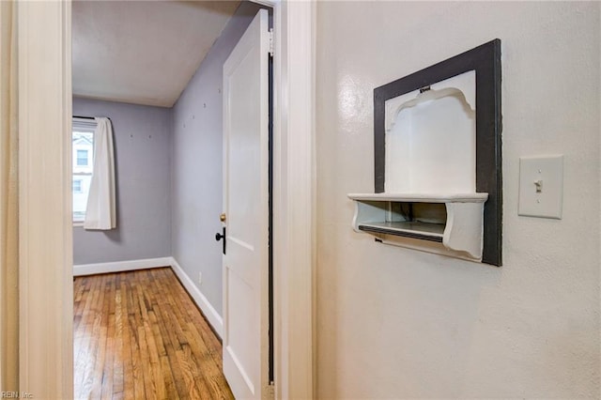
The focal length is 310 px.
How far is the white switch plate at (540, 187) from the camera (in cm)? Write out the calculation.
Edge pixels: (540, 156), (540, 218)
Actual size ≈ 11.5 cm
Size in the image = 218 − 156 = 62 px
Depth = focal length × actual size ÷ size in the image = 310 × 11.5 ÷ 62 = 57.5 cm
